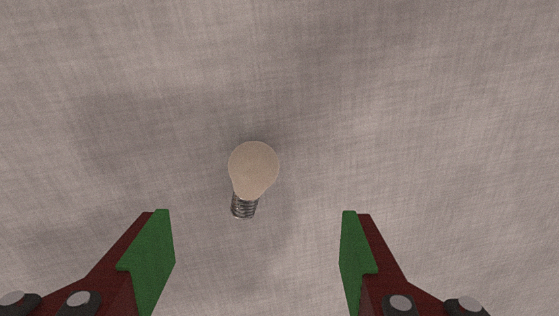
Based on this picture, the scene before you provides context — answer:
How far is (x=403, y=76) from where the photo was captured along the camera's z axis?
0.167 metres

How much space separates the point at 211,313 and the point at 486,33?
244 mm

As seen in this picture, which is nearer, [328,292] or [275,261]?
[275,261]

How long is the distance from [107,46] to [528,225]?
0.301m

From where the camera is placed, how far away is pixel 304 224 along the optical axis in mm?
213

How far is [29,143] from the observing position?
0.152 metres

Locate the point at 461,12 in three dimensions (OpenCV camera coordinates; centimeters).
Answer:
(8.3, -6.7, 15.4)

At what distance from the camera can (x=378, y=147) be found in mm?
189

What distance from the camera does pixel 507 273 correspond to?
0.290m

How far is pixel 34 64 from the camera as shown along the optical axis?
0.135 meters

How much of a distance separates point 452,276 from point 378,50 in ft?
0.697

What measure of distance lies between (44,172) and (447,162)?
0.719ft

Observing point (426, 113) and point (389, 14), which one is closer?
point (389, 14)

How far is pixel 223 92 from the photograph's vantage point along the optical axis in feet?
0.509

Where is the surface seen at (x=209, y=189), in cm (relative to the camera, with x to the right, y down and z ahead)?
(-3.8, 1.7, 18.4)

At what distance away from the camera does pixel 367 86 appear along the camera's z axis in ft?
0.547

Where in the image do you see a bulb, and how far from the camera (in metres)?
(251,176), 0.154 metres

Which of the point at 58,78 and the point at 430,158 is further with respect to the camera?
the point at 430,158
